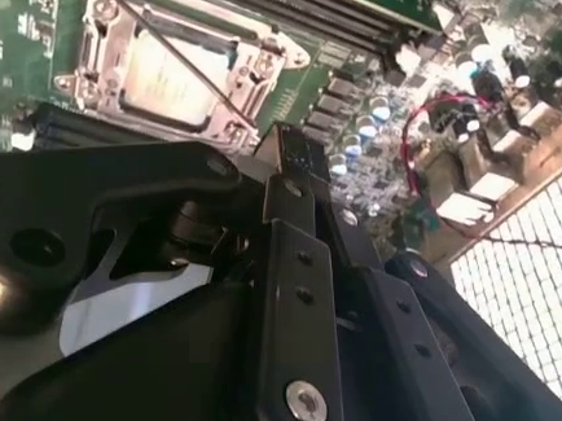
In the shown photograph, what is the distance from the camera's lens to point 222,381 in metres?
0.07

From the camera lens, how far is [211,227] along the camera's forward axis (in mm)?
108

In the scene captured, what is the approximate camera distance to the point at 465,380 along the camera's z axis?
100mm

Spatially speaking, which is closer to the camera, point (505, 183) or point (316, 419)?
point (316, 419)

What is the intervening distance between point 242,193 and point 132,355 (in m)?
0.05

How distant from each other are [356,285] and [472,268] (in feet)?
0.60

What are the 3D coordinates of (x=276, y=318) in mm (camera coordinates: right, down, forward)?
(-1, 15, 75)

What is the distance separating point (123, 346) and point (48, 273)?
0.01 meters

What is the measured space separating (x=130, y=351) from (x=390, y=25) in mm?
173

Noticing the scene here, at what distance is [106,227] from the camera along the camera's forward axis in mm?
90

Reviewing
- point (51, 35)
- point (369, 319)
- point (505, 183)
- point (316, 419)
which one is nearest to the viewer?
point (316, 419)

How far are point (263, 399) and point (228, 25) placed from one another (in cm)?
17.3

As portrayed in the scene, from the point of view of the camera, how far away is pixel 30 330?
70 millimetres

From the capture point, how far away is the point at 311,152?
0.475ft

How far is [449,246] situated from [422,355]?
205mm

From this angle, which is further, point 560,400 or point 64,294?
point 560,400

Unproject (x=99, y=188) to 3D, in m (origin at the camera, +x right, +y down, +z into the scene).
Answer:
(-0.031, -0.004, 0.085)

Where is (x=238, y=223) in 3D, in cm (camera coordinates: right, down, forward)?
(-0.9, 0.3, 11.1)

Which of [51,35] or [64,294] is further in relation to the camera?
[51,35]

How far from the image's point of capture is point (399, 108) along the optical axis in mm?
238

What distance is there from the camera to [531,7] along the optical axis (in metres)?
0.20

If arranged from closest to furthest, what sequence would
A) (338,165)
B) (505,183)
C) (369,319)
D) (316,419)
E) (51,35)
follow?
1. (316,419)
2. (369,319)
3. (51,35)
4. (505,183)
5. (338,165)

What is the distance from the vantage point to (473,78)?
22.3cm
